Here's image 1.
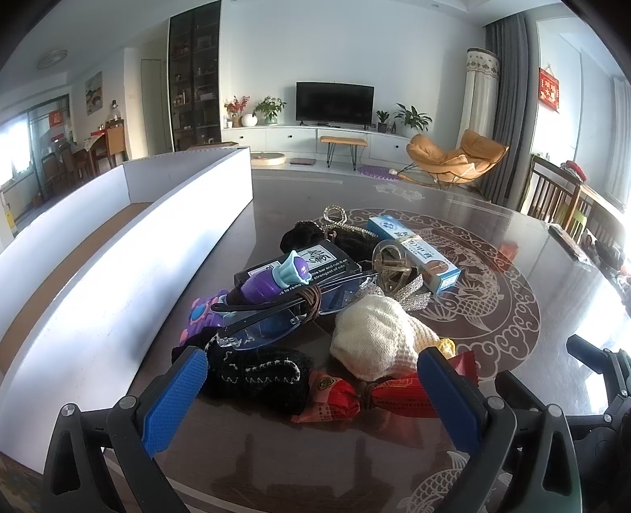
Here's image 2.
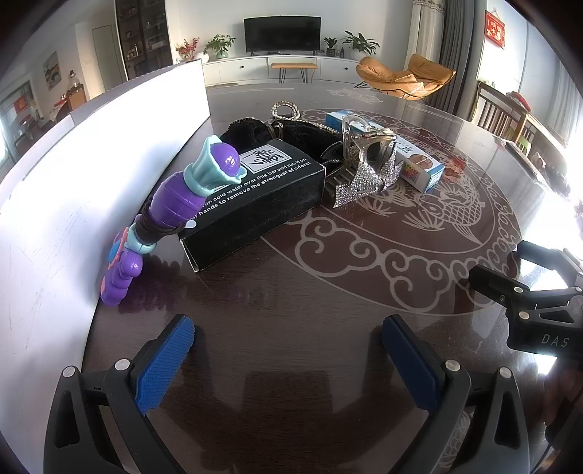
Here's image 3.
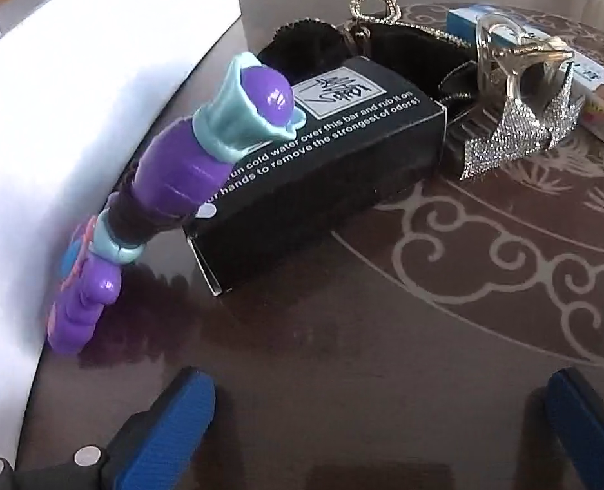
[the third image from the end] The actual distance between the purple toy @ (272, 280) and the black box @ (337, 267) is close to 0.079 metres.
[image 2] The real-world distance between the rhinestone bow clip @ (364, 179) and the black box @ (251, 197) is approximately 0.087 metres.
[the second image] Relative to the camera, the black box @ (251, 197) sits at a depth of 0.122 metres.
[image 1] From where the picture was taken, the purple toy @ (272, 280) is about 0.202 metres away.
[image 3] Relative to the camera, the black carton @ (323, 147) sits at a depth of 0.135 metres.
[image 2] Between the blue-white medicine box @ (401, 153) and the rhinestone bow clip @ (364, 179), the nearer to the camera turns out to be the rhinestone bow clip.
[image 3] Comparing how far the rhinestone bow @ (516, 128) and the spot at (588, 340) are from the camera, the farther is the rhinestone bow @ (516, 128).
